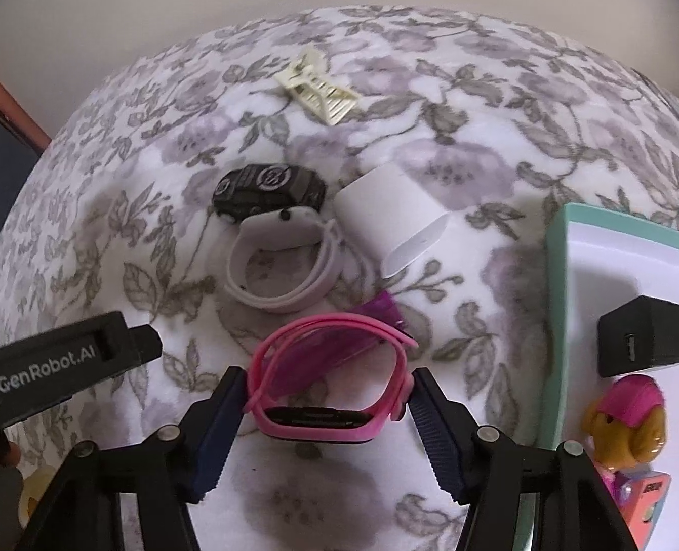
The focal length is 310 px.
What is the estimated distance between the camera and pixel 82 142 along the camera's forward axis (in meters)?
0.336

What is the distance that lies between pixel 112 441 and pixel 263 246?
171 millimetres

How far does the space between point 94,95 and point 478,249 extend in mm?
784

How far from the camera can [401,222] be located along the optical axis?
0.445ft

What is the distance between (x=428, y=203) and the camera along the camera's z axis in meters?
0.138

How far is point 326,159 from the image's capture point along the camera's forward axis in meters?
0.192

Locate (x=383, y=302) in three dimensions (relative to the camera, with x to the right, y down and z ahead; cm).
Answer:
(2.0, 1.2, 14.2)

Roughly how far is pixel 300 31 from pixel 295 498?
0.437m

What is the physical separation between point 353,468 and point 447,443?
73 mm

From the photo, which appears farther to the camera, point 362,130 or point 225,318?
point 362,130

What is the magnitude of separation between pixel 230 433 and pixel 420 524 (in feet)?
0.327

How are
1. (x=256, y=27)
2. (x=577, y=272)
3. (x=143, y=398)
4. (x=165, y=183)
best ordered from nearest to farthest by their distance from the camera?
(x=577, y=272), (x=143, y=398), (x=165, y=183), (x=256, y=27)

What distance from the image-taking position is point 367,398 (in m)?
0.135

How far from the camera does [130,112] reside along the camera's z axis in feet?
1.039

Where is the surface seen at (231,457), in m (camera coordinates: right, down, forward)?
(-0.055, 0.093, 0.133)

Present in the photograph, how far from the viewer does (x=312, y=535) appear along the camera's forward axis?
0.111 metres

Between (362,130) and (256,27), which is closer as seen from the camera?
(362,130)

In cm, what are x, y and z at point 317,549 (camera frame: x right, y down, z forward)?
(-0.9, 13.2, 10.7)

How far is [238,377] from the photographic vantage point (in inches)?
3.80

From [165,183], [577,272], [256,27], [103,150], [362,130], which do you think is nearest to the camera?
[577,272]

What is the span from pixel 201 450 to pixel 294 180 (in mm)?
134

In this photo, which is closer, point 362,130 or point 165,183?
point 362,130

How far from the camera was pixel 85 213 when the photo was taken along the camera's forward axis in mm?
242
